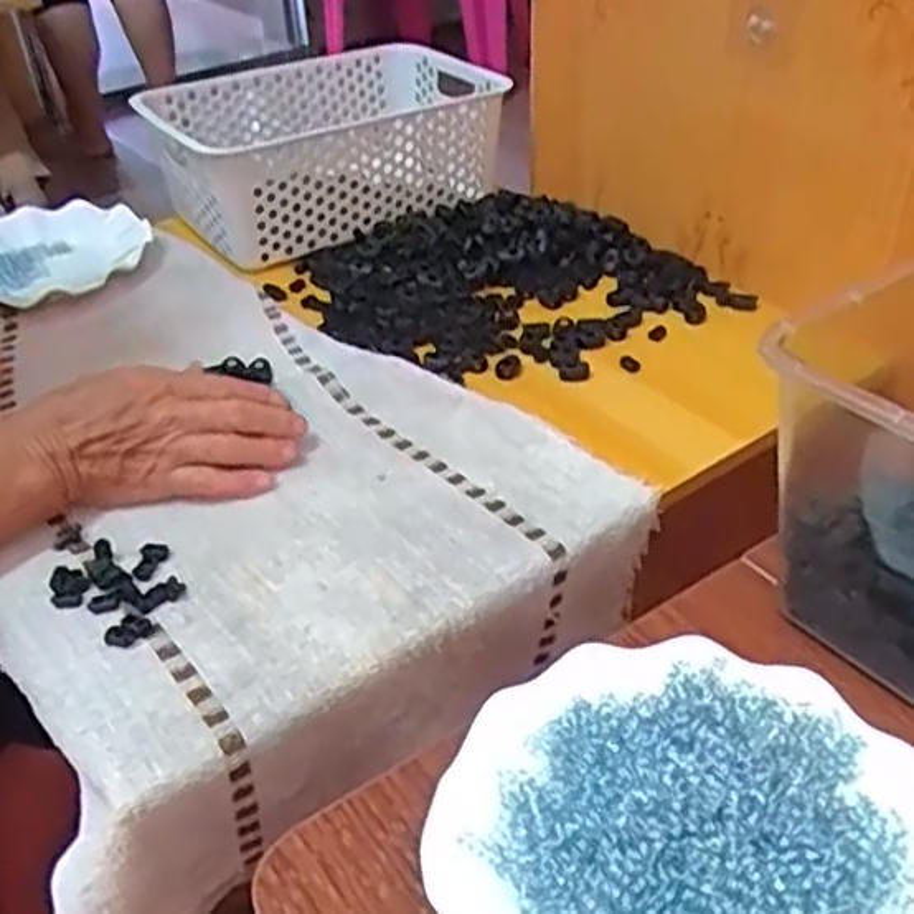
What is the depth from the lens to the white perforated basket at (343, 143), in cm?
92.7
